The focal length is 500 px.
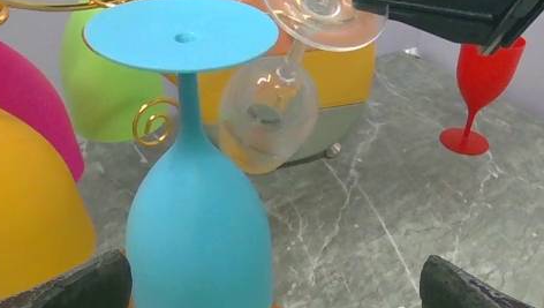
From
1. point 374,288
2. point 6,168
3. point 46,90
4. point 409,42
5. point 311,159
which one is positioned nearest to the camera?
point 6,168

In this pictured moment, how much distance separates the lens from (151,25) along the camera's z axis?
211 millimetres

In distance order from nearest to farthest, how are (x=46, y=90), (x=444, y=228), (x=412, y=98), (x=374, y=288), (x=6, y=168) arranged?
1. (x=6, y=168)
2. (x=46, y=90)
3. (x=374, y=288)
4. (x=444, y=228)
5. (x=412, y=98)

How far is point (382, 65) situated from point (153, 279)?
820mm

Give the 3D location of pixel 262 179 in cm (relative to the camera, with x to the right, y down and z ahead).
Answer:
(-1.2, 3.5, 67.9)

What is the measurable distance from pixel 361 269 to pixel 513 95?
0.56m

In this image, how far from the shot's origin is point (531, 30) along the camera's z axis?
0.85 meters

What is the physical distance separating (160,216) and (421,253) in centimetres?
40.8

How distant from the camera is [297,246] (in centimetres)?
57.5

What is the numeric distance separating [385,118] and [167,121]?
53.0 cm

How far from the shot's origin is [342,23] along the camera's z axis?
255mm

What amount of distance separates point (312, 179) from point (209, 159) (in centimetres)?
45.0

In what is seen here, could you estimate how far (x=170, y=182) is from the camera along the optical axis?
0.24 m

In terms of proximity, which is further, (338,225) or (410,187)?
(410,187)

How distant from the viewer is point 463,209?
0.64 meters

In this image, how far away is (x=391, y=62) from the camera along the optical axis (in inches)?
39.26

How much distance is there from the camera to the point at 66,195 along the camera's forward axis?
0.30 meters

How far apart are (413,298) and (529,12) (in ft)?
1.12

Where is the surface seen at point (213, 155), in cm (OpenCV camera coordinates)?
(-2.8, 0.1, 24.3)

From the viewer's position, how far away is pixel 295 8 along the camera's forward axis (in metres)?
0.25

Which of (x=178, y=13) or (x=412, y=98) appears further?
(x=412, y=98)

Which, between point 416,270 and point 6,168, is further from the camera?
point 416,270

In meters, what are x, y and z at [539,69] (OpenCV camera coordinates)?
(0.467, -0.146, 0.858)
